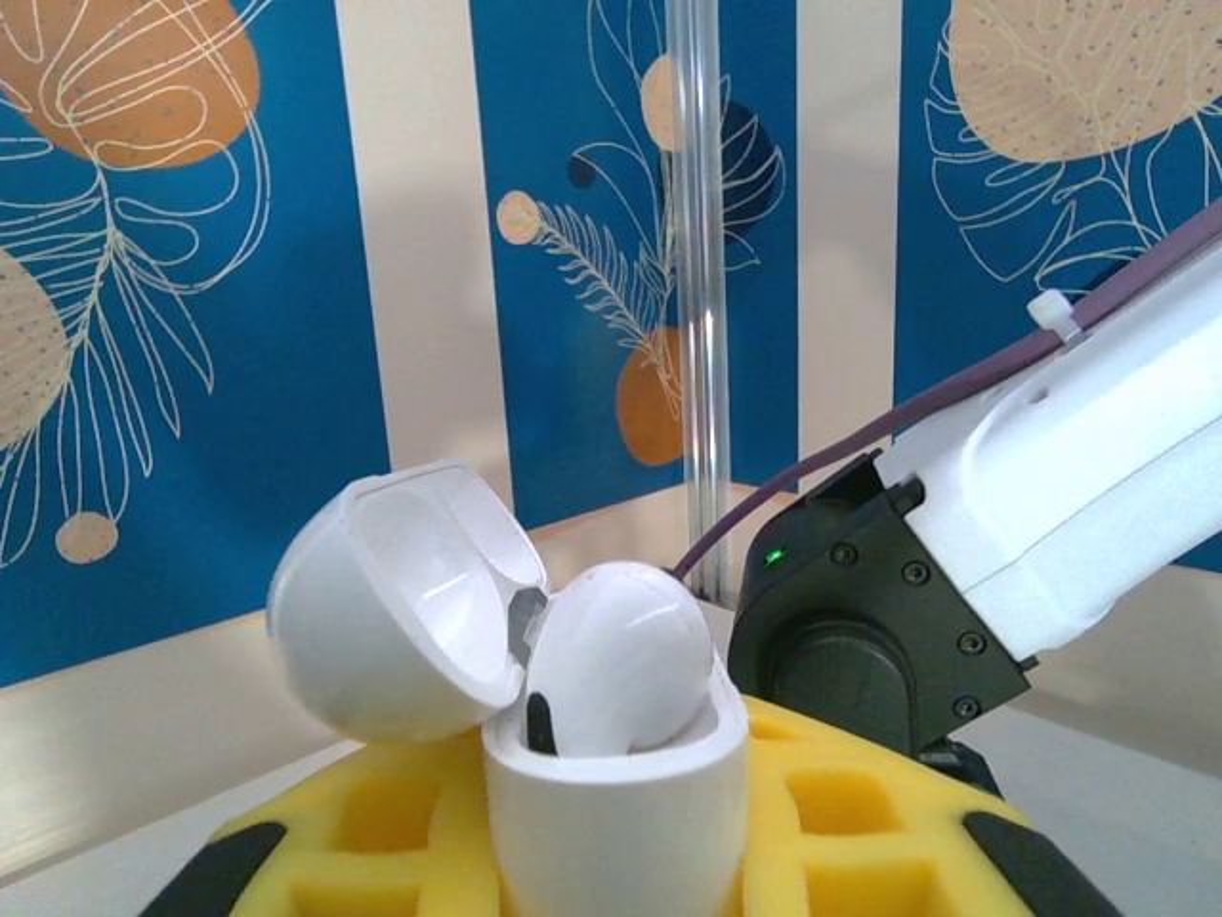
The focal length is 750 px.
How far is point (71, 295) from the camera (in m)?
0.498
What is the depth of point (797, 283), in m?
0.807
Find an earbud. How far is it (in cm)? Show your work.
Location: (621, 658)
Edges: (531, 659), (713, 659)
Apparent span = 713 - 531 = 182 px
Physical span ≈ 1.6 cm
Distance = focal length · physical span / apparent span = 750 · 1.6 / 182 = 6.6 cm
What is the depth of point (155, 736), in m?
0.560
